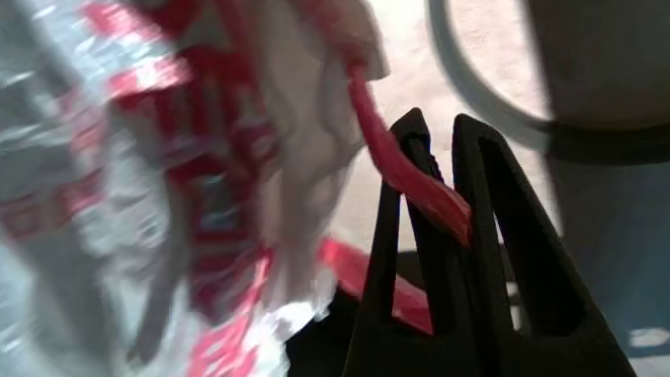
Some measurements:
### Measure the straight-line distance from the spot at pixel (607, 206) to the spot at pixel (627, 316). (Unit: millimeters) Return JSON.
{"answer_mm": 140}

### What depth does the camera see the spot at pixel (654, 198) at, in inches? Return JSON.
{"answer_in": 18.2}

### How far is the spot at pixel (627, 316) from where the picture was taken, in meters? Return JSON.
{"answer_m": 0.556}

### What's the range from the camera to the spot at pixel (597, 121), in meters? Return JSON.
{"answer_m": 0.426}

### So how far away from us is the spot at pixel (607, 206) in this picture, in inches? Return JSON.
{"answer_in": 18.7}

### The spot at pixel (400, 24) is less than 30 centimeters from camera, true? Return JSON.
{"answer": false}

